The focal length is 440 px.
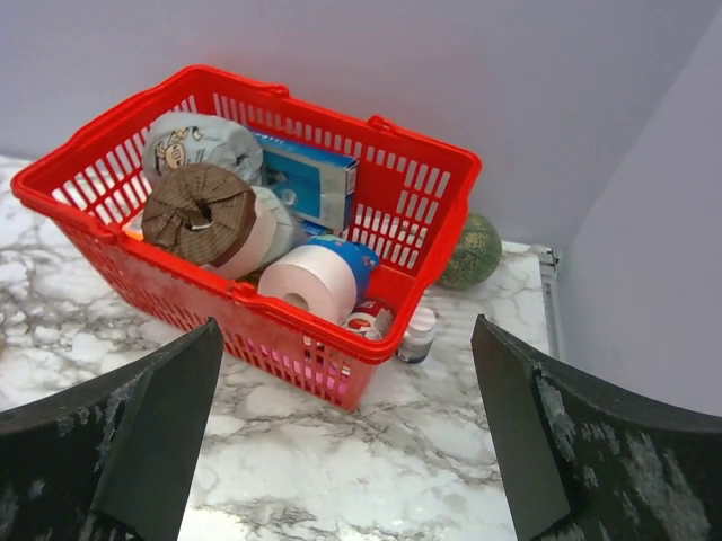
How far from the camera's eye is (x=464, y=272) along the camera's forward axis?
0.66 meters

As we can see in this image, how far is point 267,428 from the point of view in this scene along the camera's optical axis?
561mm

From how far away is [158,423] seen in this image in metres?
0.10

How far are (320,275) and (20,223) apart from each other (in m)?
0.58

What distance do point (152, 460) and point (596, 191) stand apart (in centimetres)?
75.5

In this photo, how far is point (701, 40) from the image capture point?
1.697 ft

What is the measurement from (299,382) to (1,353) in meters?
0.41

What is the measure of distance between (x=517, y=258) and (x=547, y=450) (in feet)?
2.40

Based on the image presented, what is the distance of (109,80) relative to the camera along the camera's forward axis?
691mm

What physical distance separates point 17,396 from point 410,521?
0.52 meters

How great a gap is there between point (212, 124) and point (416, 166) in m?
0.28

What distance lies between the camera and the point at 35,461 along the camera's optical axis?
6.4 cm

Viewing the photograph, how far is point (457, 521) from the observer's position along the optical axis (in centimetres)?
51.3

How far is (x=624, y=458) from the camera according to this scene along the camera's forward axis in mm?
63

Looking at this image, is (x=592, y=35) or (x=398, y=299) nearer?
(x=592, y=35)

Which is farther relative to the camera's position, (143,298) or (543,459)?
(143,298)

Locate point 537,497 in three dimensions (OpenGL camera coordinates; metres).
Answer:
(0.037, -0.049, -0.095)

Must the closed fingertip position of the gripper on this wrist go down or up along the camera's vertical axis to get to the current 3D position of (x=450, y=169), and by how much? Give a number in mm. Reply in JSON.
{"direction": "up", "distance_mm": 153}

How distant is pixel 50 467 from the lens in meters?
0.07

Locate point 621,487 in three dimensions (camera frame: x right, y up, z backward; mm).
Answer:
(38, -31, -64)

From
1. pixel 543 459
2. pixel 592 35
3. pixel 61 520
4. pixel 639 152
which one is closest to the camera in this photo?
pixel 61 520

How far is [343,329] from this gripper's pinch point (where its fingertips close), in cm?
23.1

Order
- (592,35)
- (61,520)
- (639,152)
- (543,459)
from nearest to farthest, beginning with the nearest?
1. (61,520)
2. (543,459)
3. (592,35)
4. (639,152)

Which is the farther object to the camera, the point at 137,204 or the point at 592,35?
the point at 137,204

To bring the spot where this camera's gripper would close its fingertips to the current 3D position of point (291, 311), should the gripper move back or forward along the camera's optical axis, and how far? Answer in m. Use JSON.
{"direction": "forward", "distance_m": 0.237}

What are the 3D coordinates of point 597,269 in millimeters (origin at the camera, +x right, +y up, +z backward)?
(352, 4, -664)

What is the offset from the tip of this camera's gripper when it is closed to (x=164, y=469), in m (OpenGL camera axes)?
(-0.042, -0.027, 0.044)
